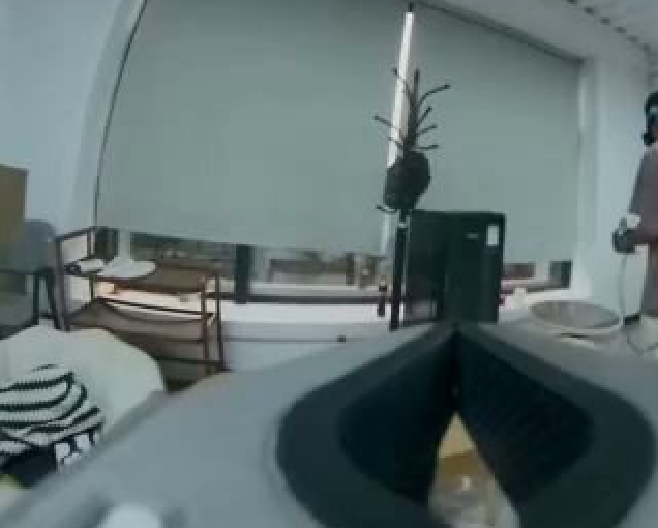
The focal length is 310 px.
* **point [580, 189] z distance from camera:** 1.88 meters
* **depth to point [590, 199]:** 1.81 meters
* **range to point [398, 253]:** 1.39 meters
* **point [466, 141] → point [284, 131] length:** 1.12 meters
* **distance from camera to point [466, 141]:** 1.72 meters
